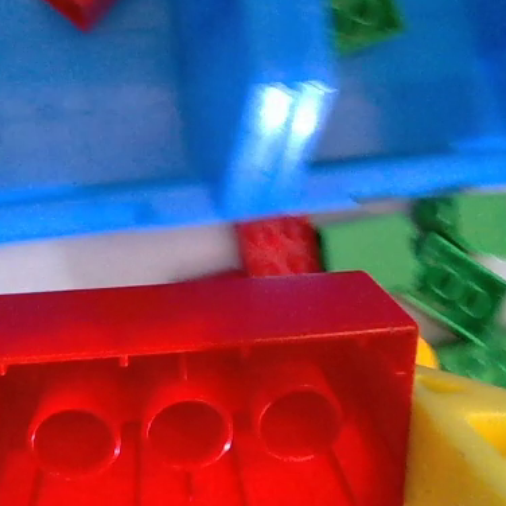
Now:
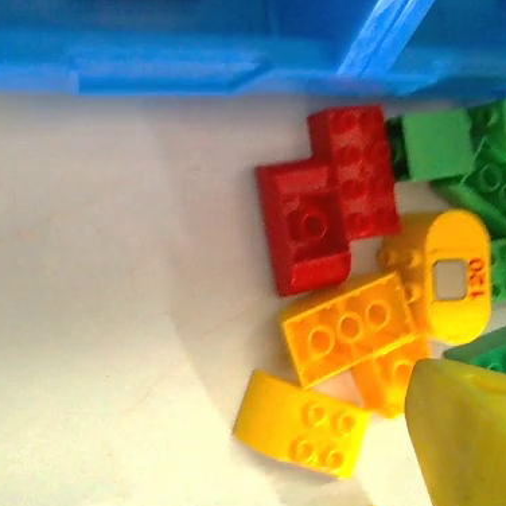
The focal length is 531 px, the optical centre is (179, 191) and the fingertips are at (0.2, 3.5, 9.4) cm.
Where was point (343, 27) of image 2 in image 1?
[219, 170]
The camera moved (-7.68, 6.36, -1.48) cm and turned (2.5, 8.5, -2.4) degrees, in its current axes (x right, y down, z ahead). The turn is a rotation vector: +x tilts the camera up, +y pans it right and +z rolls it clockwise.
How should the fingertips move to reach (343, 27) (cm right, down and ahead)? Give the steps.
In image 1: (219, 170)
Lens distortion: small
Corrected for the turn = (219, 170) rotated by (-2.5, -8.5, 2.4) degrees = (140, 193)
Shift in x = 140 - 343 = -203 px
Pixels from centre = 140 - 179 = -39 px
Depth = (focal length * move right - pixels from centre * move ahead) / shift = (531 * (-7.68) - (-39) * (-1.48)) / (-203) = (-4078.08 - 57.72) / (-203) = -4135.8 / (-203) = 20.4 cm
Right of the camera = (x - centre x) * depth / focal length = (343 - 179) * 20.4 / 531 = 6.3 cm
Down from the camera = (y - centre y) * depth / focal length = (27 - 191) * 20.4 / 531 = -6.3 cm
From the fingertips = (right, down, depth) - fingertips = (6.3, -6.3, 20.4) - (0.2, 3.5, 9.4) = (6.1, -9.8, 11.0) cm
Between the fingers? no
